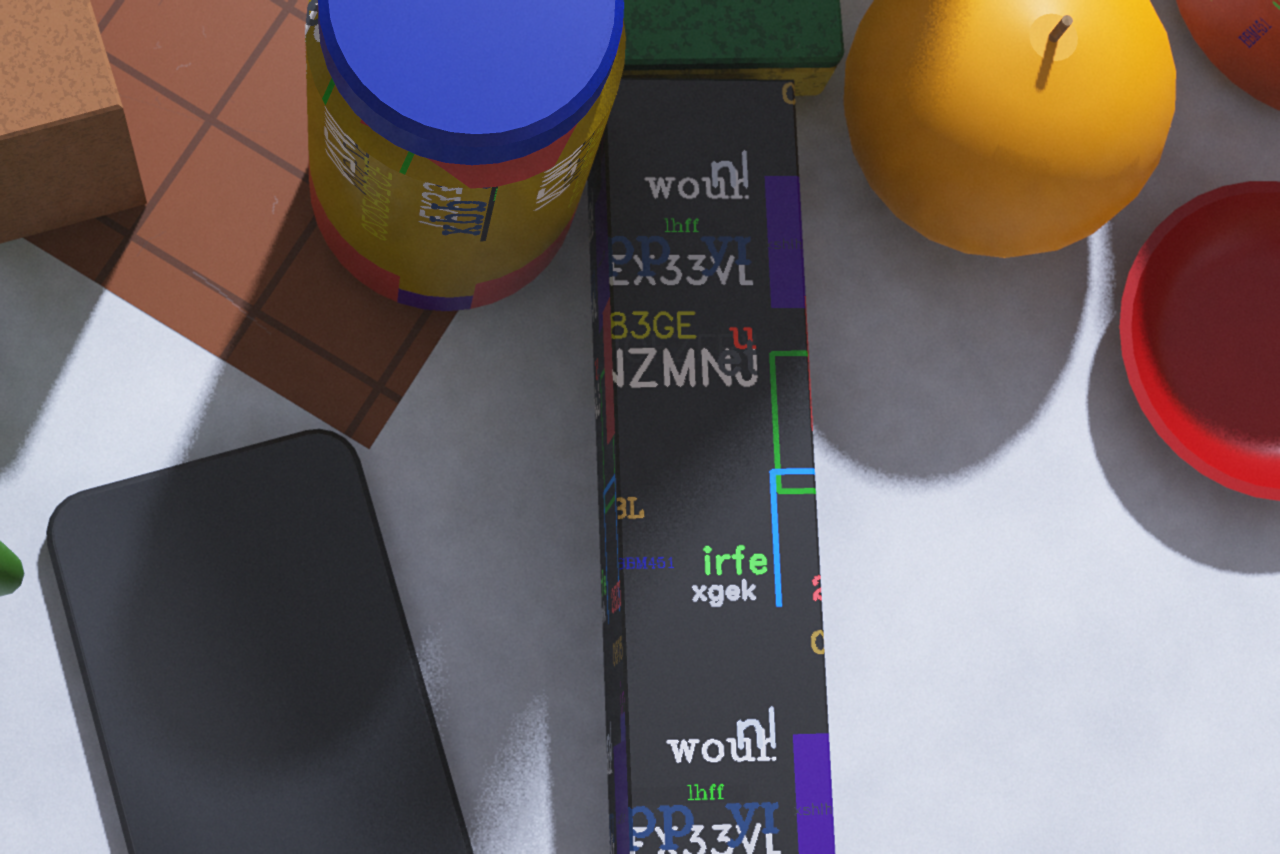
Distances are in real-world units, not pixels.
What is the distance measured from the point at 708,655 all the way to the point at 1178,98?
0.674 feet

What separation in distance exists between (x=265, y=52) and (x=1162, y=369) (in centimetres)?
23.9

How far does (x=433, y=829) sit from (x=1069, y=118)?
8.60 inches

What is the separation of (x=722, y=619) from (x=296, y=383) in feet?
0.397

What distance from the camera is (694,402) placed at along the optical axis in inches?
20.93

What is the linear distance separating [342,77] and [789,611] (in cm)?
16.1

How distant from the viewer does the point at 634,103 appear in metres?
0.545

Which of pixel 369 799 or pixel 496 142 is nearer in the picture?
pixel 496 142

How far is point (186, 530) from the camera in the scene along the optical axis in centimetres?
54.0

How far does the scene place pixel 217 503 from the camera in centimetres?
54.3

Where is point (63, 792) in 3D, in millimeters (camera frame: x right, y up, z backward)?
(-133, -84, -532)

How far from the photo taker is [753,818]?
513 millimetres

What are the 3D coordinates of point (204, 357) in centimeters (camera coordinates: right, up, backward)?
(-10.5, 1.7, -55.8)

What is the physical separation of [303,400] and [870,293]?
14.4 cm

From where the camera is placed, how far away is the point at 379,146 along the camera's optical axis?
465mm

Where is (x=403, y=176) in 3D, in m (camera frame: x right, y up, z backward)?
(-0.048, 0.051, -0.468)

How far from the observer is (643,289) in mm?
536

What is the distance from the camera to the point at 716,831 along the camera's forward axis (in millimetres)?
512

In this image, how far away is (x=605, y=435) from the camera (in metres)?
0.546
